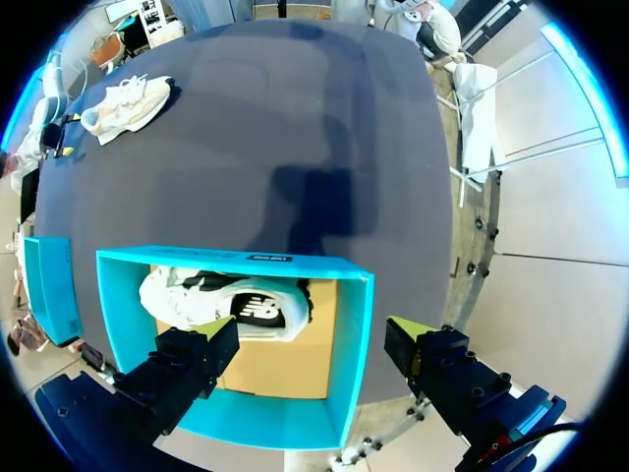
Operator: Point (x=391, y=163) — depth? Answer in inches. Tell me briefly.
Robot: The camera sees point (x=391, y=163) at a depth of 13.5in.
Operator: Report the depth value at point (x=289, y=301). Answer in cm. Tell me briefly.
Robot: The z-distance from the camera to point (x=289, y=301) is 22.8cm.
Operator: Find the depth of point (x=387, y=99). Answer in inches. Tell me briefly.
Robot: Looking through the camera, point (x=387, y=99) is about 13.4in away.
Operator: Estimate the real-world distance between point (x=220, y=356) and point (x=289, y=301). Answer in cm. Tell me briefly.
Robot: The actual distance between point (x=220, y=356) and point (x=289, y=301) is close to 15.0cm.
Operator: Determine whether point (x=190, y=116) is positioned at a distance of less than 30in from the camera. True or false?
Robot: true
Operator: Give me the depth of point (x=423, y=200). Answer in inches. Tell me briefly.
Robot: Point (x=423, y=200) is at a depth of 13.7in.
